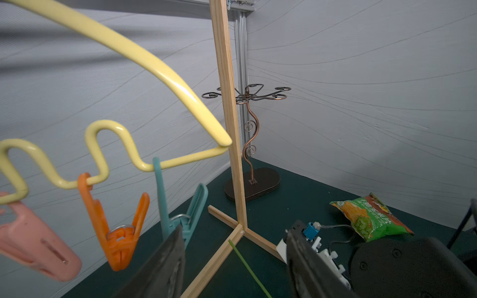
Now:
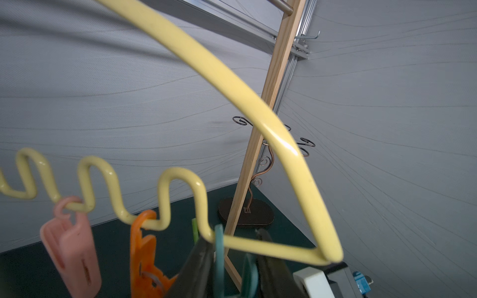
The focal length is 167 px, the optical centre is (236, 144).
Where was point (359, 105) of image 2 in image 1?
[318, 33]
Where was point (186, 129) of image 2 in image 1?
[163, 128]
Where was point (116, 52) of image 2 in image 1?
[48, 72]
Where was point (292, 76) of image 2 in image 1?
[247, 35]
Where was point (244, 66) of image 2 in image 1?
[195, 42]
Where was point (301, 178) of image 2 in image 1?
moved
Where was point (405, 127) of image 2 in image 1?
[366, 32]
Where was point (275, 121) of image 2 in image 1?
moved
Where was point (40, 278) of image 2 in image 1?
out of view
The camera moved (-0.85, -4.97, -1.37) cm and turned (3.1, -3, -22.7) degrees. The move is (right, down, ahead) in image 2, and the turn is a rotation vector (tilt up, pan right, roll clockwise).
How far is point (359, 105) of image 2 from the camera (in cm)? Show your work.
Match in image 1: (318, 33)
Lens distortion: small, but non-square pixels can throw off triangulation
Depth by eye ~ 50.8 cm
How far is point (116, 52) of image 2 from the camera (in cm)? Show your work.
Match in image 1: (48, 72)
Lens distortion: small, but non-square pixels can throw off triangulation
Depth by eye ~ 34.3 cm
